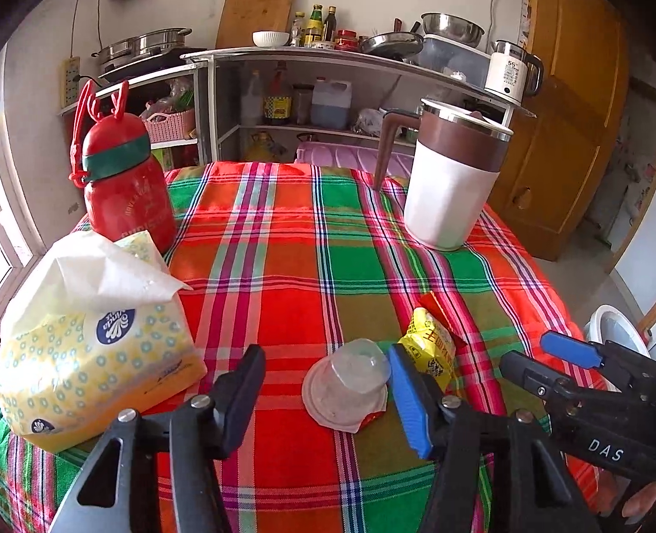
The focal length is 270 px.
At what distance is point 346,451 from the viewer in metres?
0.112

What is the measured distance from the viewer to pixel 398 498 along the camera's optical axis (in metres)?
0.092

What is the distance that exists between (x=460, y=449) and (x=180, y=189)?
337 mm

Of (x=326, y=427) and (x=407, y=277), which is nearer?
(x=326, y=427)

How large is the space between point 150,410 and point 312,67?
1192 mm

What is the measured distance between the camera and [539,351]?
0.536 feet

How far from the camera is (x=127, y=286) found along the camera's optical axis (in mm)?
86

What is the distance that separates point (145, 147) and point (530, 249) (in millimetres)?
1659

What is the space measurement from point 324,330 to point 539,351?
18.5 centimetres

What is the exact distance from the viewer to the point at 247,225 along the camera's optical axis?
0.779 feet

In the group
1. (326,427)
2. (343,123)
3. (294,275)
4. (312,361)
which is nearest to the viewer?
(326,427)

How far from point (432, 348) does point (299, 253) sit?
0.429ft

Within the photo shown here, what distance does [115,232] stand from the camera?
0.511 feet

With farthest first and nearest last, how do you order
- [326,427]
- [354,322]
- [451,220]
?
[451,220] → [354,322] → [326,427]

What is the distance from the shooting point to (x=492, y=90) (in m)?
0.624

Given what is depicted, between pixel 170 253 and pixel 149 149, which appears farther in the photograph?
pixel 170 253

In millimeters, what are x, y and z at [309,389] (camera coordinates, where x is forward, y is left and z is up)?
(134, 10, -67)

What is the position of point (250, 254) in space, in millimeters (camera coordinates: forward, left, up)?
(209, 63, 10)

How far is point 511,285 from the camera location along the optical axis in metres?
0.220

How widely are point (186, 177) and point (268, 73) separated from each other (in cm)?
85.5

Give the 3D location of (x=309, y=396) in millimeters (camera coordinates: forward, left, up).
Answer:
(131, 10, -70)

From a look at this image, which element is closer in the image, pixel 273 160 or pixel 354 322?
pixel 354 322

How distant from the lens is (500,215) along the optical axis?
3.526 feet
